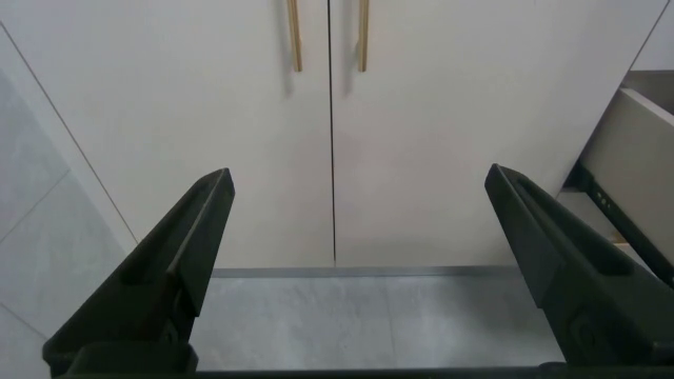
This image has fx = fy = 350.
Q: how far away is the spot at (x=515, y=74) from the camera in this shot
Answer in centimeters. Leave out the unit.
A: 46.5
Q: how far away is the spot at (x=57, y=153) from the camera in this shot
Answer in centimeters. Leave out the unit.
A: 53.0
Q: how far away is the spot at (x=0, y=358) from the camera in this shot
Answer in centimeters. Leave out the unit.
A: 44.3
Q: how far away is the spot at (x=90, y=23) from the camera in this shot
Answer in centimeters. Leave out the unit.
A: 40.6
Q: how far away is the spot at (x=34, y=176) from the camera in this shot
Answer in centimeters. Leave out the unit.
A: 49.0
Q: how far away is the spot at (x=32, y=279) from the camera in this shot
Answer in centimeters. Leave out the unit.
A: 48.5
